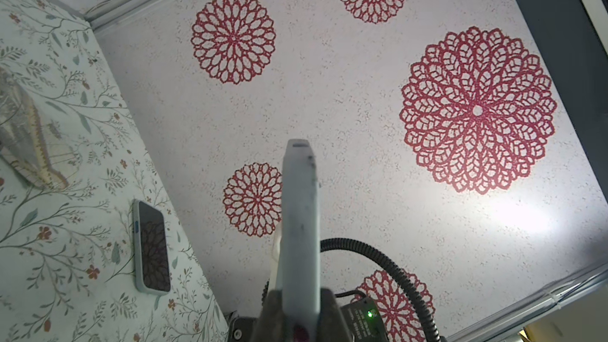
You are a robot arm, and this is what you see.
Q: Figure out the length of the phone.
A: around 14.3 centimeters
Q: I want to know how far the phone is from the camera.
A: around 44.3 centimeters
